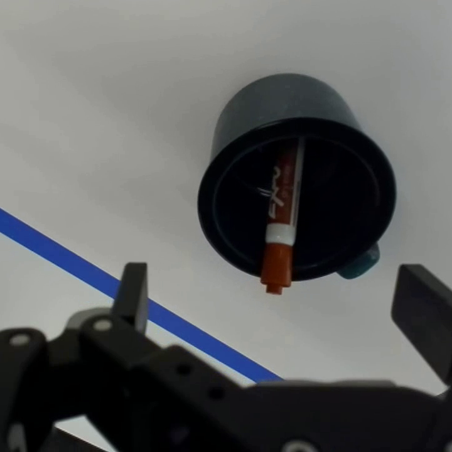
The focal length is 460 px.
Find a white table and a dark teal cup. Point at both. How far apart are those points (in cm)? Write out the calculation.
White table: at (61, 145), depth ≈ 34.0 cm
Dark teal cup: at (287, 96), depth ≈ 24.8 cm
Difference across the image ≈ 14.6 cm
Depth difference = 34.0 − 24.8 = 9.2 cm
Straight-line distance = √(difference across the image² + depth difference²) = √(14.6² + 9.2²) = 17.3 cm
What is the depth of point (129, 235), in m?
0.380
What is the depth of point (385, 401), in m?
0.091
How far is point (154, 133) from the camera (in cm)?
32.6
